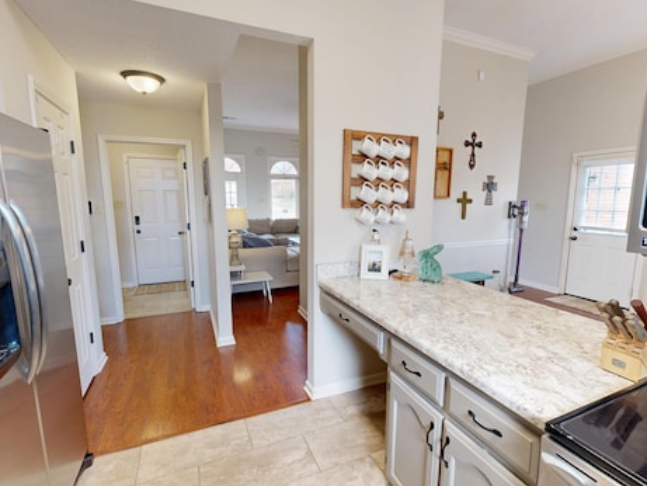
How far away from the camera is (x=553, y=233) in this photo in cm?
494

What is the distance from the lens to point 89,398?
7.93 ft

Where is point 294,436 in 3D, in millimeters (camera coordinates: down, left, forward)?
(1148, 173, 2007)

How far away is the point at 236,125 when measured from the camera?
274 inches

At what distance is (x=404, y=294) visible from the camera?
1.92 metres

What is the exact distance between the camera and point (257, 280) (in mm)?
4502

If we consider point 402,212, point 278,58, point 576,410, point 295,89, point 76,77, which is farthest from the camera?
point 295,89

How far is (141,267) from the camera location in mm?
5271

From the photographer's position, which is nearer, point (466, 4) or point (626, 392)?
point (626, 392)

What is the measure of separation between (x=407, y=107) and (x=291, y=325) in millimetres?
2539

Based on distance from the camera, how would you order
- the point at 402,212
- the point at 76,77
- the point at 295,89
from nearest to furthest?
the point at 402,212 < the point at 76,77 < the point at 295,89

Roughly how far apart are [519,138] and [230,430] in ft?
14.8

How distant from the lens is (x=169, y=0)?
174cm

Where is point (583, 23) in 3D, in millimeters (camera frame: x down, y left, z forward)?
(-2194, -2601, 3388)

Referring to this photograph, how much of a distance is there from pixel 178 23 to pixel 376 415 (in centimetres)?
262

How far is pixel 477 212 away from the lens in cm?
427

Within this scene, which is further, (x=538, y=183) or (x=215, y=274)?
(x=538, y=183)

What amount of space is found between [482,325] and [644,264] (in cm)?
58

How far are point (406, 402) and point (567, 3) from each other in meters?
3.78

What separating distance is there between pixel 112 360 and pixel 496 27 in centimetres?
493

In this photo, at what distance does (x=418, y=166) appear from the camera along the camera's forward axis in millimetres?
2427

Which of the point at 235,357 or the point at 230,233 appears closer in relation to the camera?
the point at 235,357

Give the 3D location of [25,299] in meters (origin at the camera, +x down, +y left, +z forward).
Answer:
(0.19, 1.01, 1.17)
